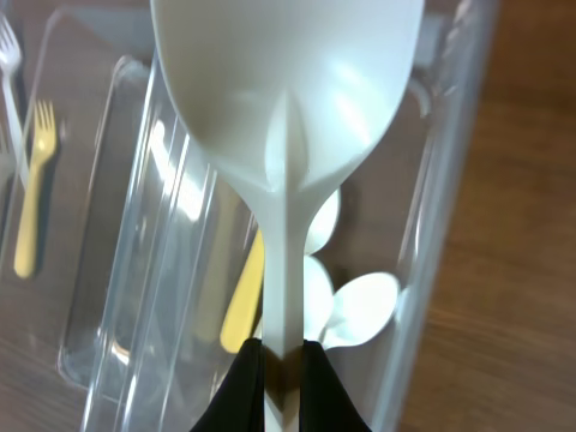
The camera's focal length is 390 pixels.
The camera sees point x=551, y=153 at a depth of 0.246 m.
The straight-line distance between point x=115, y=275 and point x=49, y=69 is 0.205 m.
The direct distance between point x=495, y=257 and point x=551, y=153 works out to 0.075 m.
The camera sees point x=495, y=257 at a depth of 0.252 m.
In this image, the depth of point x=145, y=391 is roughly 0.315 m.
